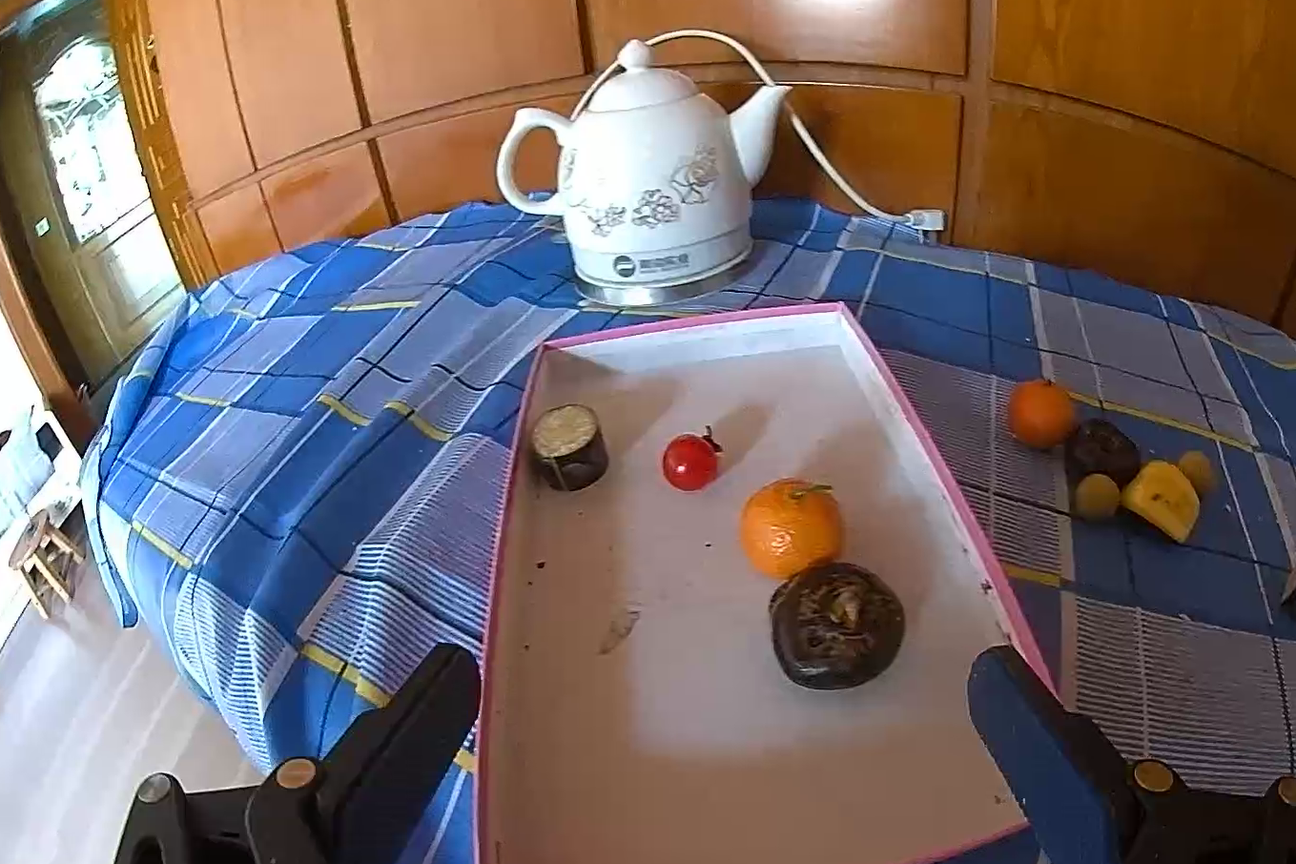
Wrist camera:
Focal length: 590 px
[request] If the camera photo were rotated 360 degrees, which side of the dark eggplant stub at (x=571, y=445) would the dark round fruit at (x=838, y=623) appear on: left or right?
[reply] right
[request] If a crop box centered on the dark eggplant stub at (x=571, y=445) were slid until it was centered on the dark round fruit at (x=838, y=623), would it slide left or right?
[reply] right
